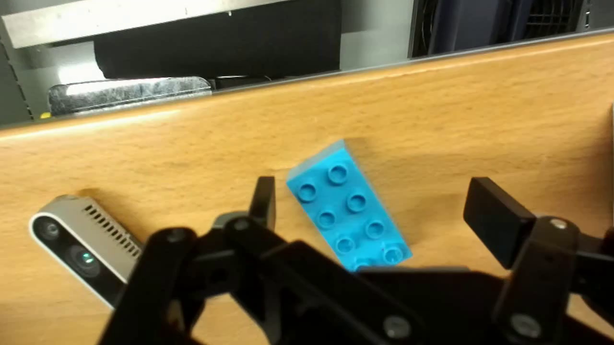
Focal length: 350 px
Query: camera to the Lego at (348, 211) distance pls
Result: ~17.5 cm
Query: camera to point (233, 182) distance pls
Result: ~19.2 cm
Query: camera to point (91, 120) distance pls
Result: ~18.9 cm
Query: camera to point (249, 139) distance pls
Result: ~18.3 cm
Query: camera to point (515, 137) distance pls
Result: ~17.3 cm
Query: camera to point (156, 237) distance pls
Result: ~10.5 cm
